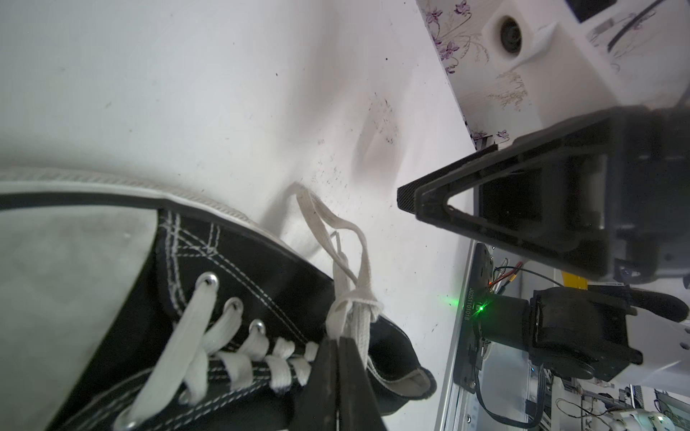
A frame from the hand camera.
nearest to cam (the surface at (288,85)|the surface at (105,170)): the surface at (105,170)
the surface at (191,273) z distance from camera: 8.7 centimeters
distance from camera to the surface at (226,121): 12.7 centimeters
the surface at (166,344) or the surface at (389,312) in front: the surface at (166,344)
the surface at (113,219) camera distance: 7.4 centimeters
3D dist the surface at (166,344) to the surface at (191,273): 2.2 centimeters
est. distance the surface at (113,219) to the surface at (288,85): 11.9 centimeters
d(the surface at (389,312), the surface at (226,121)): 19.5 centimeters
